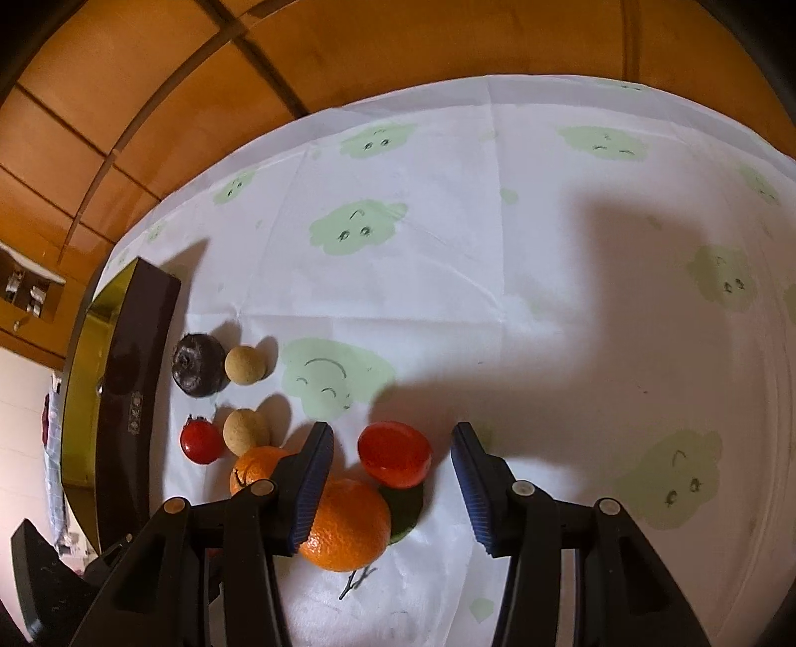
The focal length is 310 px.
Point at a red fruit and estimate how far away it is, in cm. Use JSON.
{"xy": [393, 452], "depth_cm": 11.2}
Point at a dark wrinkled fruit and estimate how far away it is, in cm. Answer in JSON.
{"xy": [197, 360], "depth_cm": 16.7}
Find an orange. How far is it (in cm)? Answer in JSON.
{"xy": [349, 535], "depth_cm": 9.4}
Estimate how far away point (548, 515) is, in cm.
6.2
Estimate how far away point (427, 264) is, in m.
0.157
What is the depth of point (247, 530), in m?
0.058
